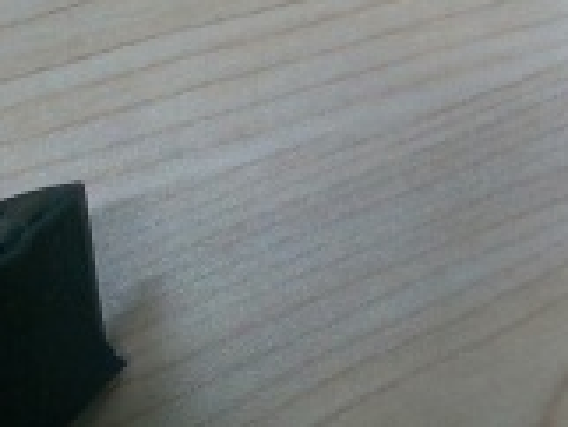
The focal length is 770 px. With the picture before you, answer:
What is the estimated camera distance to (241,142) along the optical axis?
0.364 ft

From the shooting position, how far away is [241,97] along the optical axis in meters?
0.114

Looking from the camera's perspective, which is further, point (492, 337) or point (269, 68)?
point (269, 68)

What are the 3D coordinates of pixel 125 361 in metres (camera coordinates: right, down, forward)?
(-0.019, 0.019, 0.101)

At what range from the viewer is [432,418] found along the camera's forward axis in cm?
9.2

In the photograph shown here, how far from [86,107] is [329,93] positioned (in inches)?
1.40

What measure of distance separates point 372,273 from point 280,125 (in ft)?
0.085

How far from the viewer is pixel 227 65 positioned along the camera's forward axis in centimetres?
11.7

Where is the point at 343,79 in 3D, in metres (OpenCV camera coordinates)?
(0.009, -0.020, 0.113)

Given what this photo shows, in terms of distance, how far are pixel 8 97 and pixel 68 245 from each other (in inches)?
1.78

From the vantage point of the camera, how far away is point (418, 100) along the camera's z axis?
0.110 meters

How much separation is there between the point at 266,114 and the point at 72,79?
0.098ft

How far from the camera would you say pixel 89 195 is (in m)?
0.110

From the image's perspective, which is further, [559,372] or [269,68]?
[269,68]

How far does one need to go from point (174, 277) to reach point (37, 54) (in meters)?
0.043

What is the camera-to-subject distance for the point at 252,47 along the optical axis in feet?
0.385

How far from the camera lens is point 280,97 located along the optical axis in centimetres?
11.3

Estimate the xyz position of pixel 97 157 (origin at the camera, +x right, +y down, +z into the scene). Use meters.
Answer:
(-0.026, -0.008, 0.114)

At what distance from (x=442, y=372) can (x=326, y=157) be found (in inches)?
1.34

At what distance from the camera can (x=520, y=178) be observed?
0.103 m
